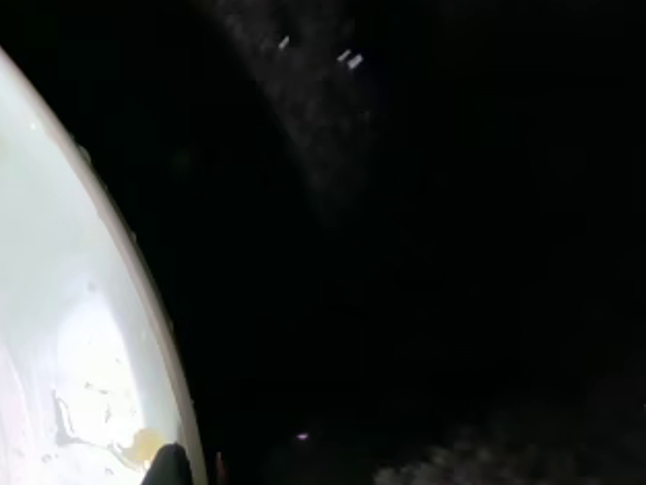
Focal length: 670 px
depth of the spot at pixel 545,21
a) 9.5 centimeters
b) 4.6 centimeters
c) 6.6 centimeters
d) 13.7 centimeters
a)
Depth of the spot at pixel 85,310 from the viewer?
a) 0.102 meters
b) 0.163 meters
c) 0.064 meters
a)
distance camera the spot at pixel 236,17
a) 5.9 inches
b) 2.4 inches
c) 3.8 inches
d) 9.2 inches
c)
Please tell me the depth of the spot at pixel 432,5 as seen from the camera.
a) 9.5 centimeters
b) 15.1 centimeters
a)
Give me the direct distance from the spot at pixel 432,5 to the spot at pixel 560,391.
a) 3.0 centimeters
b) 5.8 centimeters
b)
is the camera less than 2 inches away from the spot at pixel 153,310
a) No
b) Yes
a)
